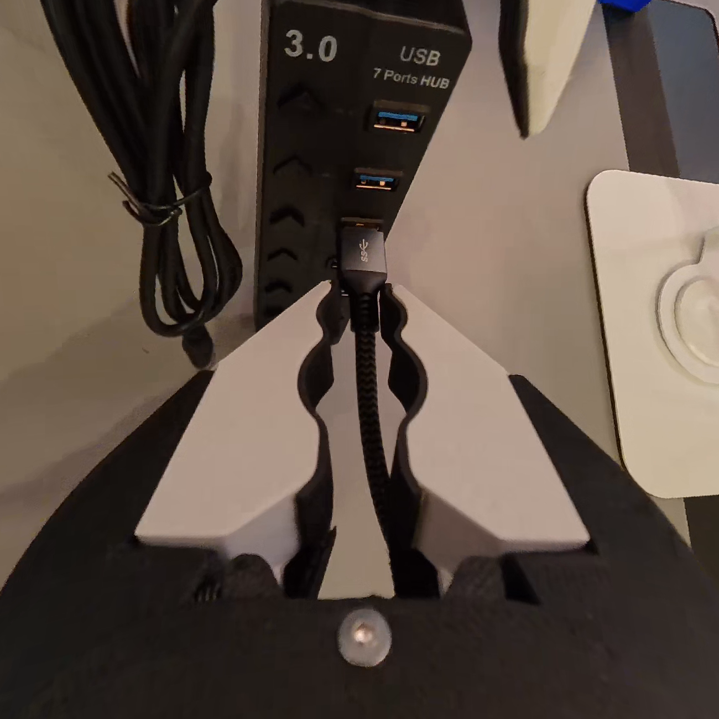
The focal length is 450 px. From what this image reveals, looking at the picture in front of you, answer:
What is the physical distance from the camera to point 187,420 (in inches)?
3.30

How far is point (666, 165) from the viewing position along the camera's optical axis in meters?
0.334

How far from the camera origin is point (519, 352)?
279 millimetres

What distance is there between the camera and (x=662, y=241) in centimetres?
31.6

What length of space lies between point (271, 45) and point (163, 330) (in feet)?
0.318

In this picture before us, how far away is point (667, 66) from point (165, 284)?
0.441 meters

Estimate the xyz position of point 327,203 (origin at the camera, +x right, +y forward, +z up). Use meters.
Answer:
(-0.010, 0.138, 0.050)

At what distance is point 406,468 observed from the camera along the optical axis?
0.246 feet

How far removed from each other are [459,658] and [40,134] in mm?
297

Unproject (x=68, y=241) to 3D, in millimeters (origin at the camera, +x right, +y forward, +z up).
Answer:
(-150, 227, 62)

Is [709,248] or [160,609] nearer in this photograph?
[160,609]

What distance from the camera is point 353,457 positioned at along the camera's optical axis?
24.6 centimetres

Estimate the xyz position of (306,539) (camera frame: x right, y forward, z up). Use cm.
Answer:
(-0.9, 7.7, -3.0)

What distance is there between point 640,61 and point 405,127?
0.365 m

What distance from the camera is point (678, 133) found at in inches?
13.48

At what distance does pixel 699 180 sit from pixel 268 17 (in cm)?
38.8

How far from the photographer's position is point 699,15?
371 mm

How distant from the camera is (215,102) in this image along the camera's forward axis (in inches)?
10.07

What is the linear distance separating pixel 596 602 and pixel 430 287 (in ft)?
0.744
